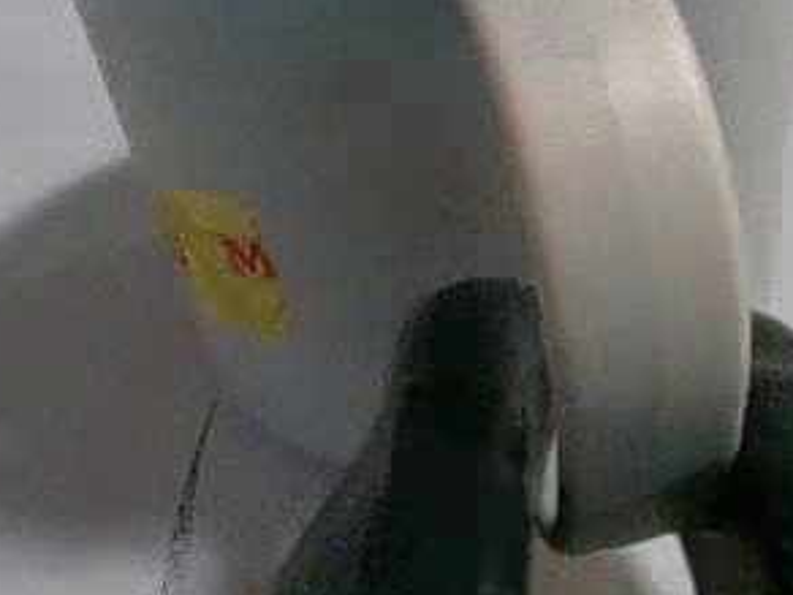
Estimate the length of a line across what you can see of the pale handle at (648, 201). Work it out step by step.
Physical span ≈ 1.2 cm
Edges: (530, 223), (730, 186)
Span in the image = √((730 − 530)² + (223 − 186)²) = 203 px
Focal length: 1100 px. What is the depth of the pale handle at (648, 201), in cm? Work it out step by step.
Depth = focal length × physical span / span in the image = 1100 × 1.2 / 203 = 6.5 cm
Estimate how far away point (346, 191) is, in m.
0.106
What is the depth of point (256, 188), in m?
0.110
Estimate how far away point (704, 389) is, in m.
0.070
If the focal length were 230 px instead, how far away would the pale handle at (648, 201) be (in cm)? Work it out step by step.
Depth = focal length × physical span / span in the image = 230 × 1.2 / 203 = 1.4 cm
